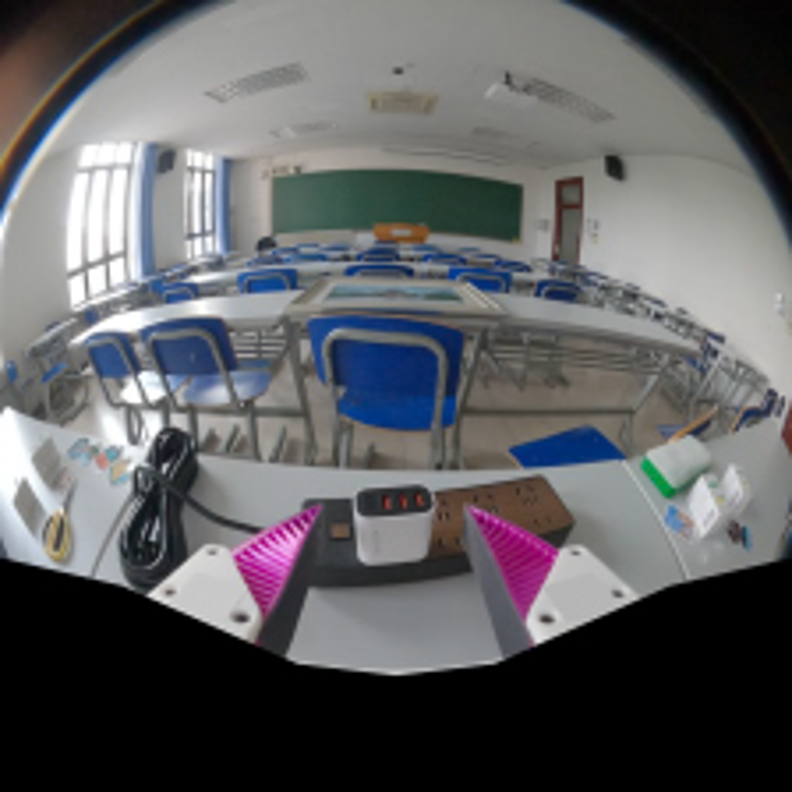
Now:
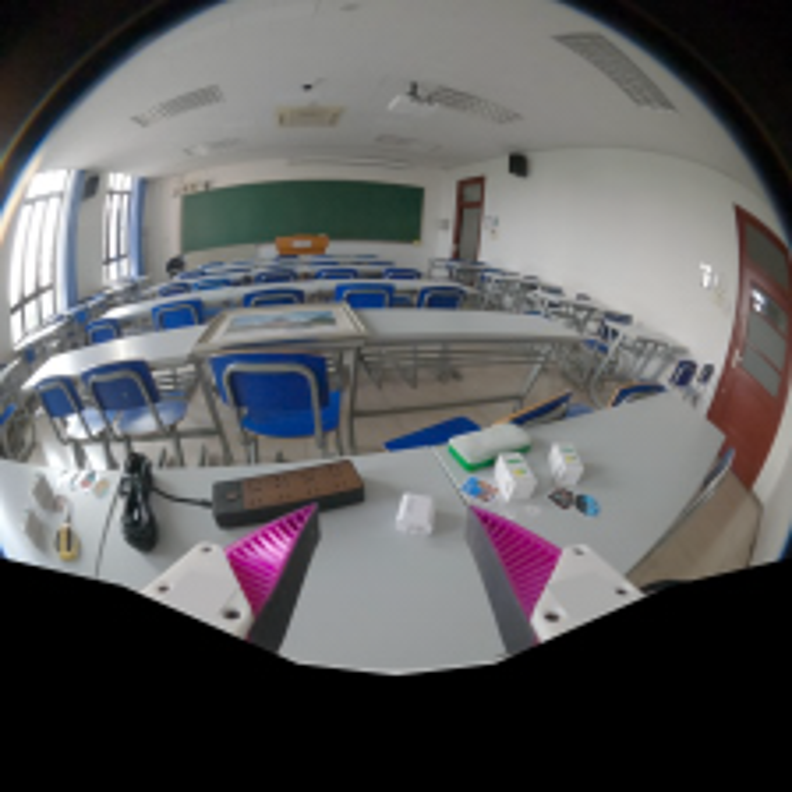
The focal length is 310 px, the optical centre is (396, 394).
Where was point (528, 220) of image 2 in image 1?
[628, 226]
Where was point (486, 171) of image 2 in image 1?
[583, 172]
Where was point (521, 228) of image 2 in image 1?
[622, 233]
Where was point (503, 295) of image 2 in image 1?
[606, 301]
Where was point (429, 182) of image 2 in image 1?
[527, 180]
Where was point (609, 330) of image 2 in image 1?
[711, 348]
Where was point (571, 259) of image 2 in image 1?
[670, 271]
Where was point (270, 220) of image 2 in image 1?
[366, 208]
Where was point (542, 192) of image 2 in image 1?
[640, 198]
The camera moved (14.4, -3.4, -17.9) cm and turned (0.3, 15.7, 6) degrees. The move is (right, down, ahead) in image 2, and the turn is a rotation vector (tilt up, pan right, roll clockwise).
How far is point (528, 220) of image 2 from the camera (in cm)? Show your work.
Same point in image 1: (628, 226)
Lens distortion: too large to triangulate
Depth by eye ≈ 413.8 cm
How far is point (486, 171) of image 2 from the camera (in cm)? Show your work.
Same point in image 1: (583, 172)
Lens distortion: too large to triangulate
Depth by eye ≈ 470.8 cm
